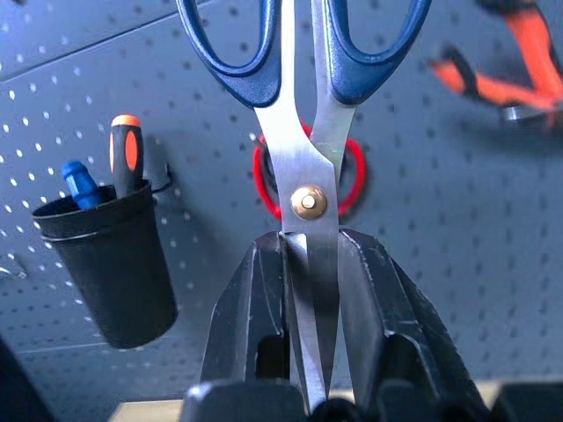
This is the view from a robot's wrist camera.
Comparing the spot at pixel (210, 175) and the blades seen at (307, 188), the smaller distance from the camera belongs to the blades seen at (307, 188).
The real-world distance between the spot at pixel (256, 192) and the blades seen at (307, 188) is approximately 21.0 centimetres.
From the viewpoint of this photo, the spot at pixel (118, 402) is 45.7 centimetres away.
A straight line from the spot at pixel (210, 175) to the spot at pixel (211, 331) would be 24.8 centimetres long.
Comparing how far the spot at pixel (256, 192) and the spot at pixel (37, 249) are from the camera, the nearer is the spot at pixel (256, 192).
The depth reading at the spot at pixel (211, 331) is 6.6 centimetres.
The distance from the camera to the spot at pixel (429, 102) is 25.0 centimetres.
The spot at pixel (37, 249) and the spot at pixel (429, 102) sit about 42.1 centimetres from each other.
